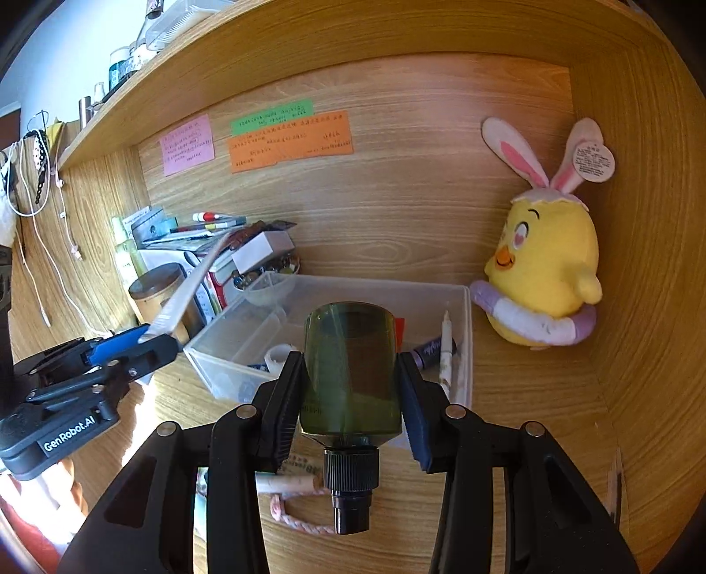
Is the dark green bottle located at column 351, row 367 less than 20cm away from where the picture was taken?
A: Yes B: No
A
The surface at column 392, row 148 is further than the surface at column 421, row 479 by how much?
A: 14.6cm B: 100.4cm C: 52.8cm D: 27.8cm
A
Range to the desk located at column 530, row 398?
A: 11.4cm B: 21.9cm C: 6.0cm D: 3.1cm
B
